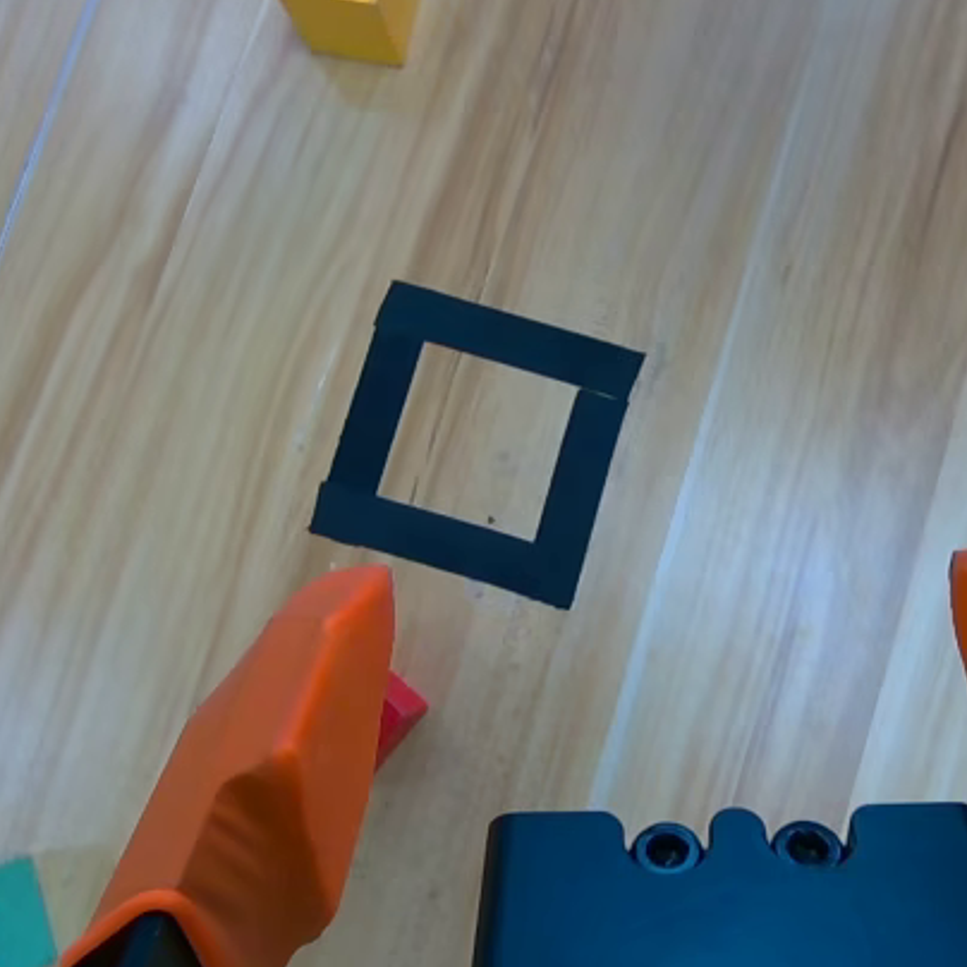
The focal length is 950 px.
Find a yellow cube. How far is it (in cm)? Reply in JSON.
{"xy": [350, 5], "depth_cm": 33.7}
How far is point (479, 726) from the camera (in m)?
0.35
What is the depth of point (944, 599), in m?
0.35
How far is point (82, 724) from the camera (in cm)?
35.1
